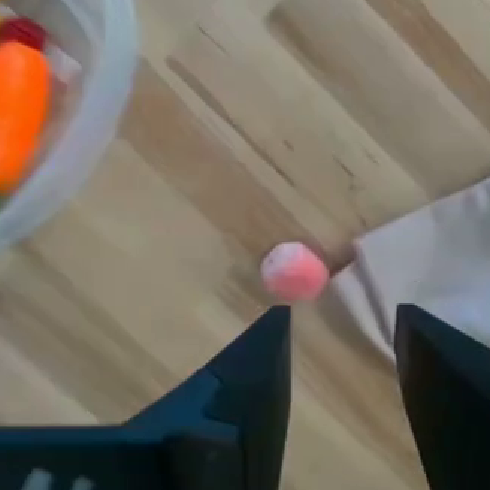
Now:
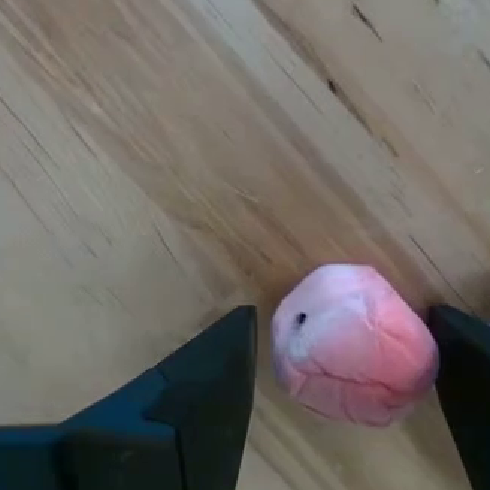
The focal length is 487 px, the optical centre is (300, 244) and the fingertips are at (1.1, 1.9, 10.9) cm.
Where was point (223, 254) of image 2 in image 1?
[238, 242]
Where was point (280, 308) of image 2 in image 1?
[263, 259]
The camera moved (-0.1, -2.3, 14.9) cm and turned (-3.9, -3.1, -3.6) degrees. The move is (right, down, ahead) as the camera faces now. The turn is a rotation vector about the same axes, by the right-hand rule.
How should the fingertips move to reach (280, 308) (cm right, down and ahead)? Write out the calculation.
Match in image 1: (263, 259)
Lens distortion: small
Without the rotation = (263, 259) rotated by (3.9, 3.1, 3.6) degrees = (290, 224)
Parallax in y = 224 - 308 = -84 px
Pixels from centre = 224 - 244 = -20 px
Depth = (focal length * move down - pixels from centre * move ahead) / parallax = (487 * (-2.3) - (-20) * 14.9) / (-84) = (-1120.1 - (-298)) / (-84) = -822.1 / (-84) = 9.8 cm
Right of the camera = (x - centre x) * depth / focal length = (280 - 300) * 9.8 / 487 = -0.4 cm
Down from the camera = (y - centre y) * depth / focal length = (308 - 244) * 9.8 / 487 = 1.3 cm
From the fingertips = (right, down, depth) - fingertips = (-0.4, 1.3, 9.8) - (1.1, 1.9, 10.9) = (-1.5, -0.6, -1.1) cm
Is that point where the fingertips would close? yes
